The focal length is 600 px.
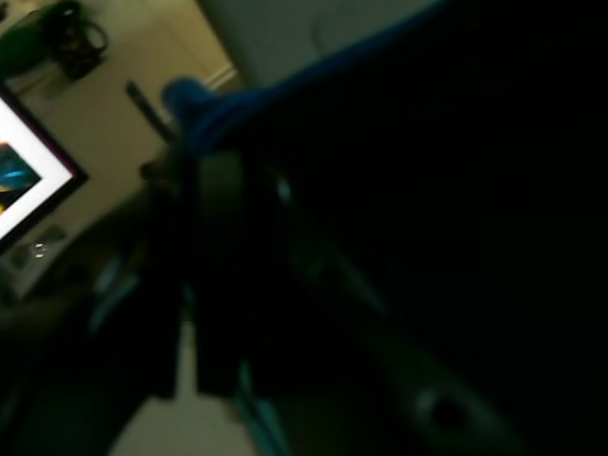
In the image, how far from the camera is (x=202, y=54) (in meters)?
1.001

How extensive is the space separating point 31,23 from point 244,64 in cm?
68.0

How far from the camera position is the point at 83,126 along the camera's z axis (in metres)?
1.025

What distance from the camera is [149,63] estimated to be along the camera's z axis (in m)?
1.063

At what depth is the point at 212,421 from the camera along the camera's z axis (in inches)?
22.55

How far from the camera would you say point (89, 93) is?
108.8cm

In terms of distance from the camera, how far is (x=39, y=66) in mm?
1157

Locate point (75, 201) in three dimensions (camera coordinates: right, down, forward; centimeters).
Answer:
(-35.8, -4.2, 89.3)

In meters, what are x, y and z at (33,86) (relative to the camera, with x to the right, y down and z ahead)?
(-0.562, -0.295, 1.174)

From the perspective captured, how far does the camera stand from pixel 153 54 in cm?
107.3

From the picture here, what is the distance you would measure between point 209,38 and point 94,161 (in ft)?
0.975

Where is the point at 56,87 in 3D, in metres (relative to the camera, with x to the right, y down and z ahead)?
(-0.500, -0.284, 1.148)

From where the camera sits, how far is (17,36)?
118.3 centimetres

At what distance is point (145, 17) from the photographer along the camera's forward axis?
46.83 inches
